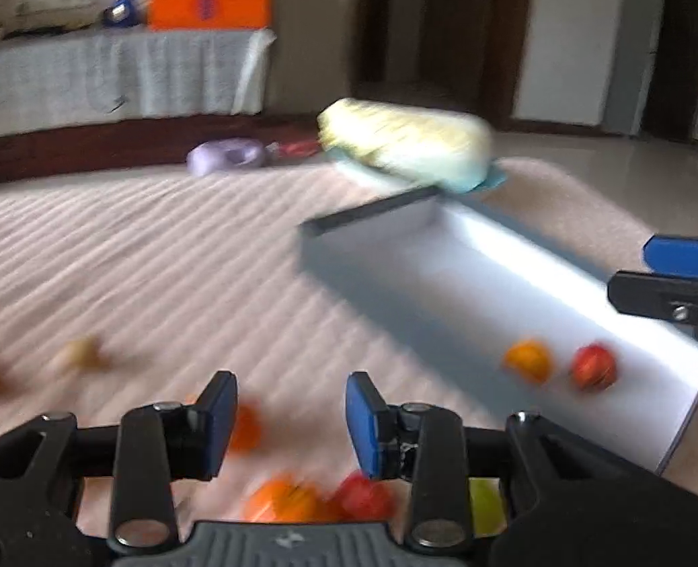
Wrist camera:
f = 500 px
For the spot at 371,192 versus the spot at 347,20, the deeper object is the spot at 347,20.
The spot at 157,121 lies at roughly 1.613 m from the camera.
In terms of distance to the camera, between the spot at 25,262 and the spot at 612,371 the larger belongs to the spot at 25,262.
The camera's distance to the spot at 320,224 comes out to 0.391 m.
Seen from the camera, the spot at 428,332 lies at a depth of 0.310 m.
